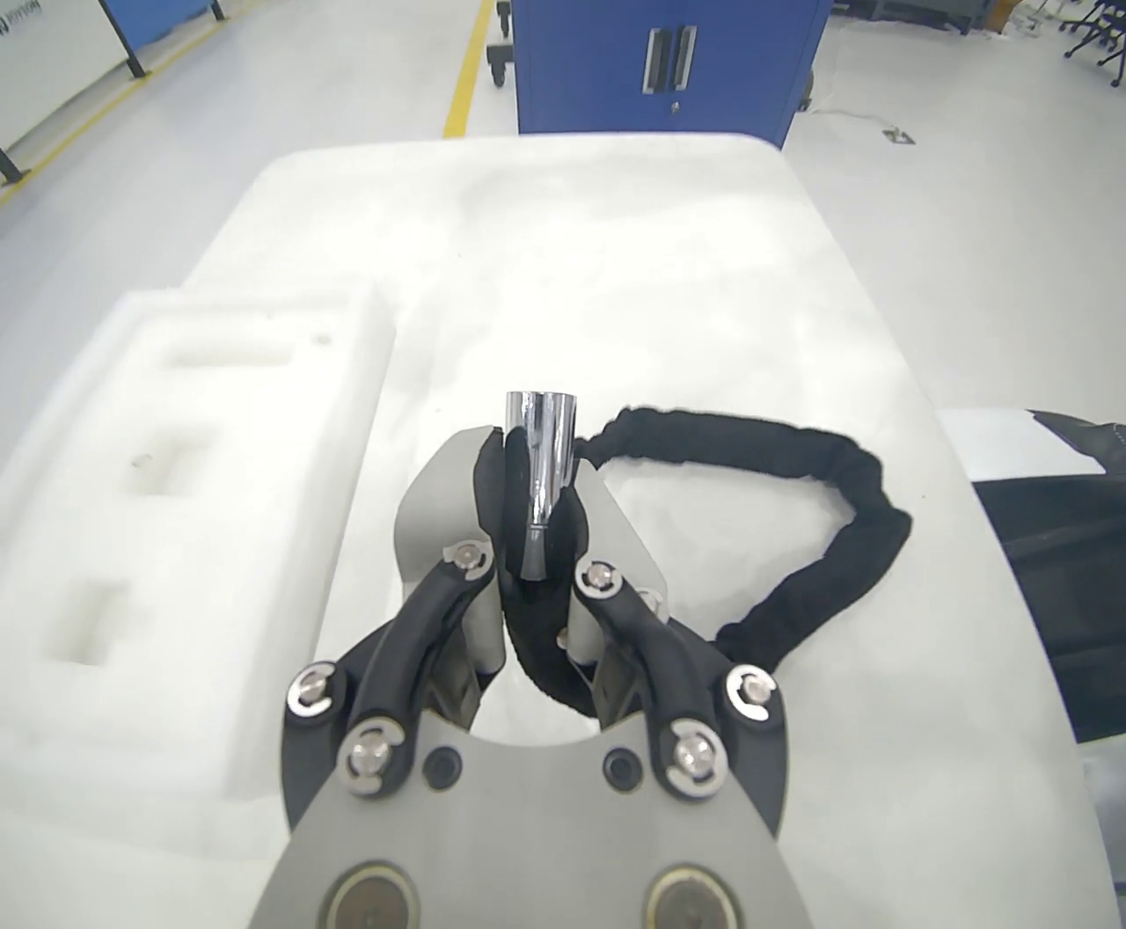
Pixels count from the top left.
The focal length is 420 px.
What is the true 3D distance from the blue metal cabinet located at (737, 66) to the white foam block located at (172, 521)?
120.9 centimetres
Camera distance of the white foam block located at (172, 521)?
21.7 centimetres
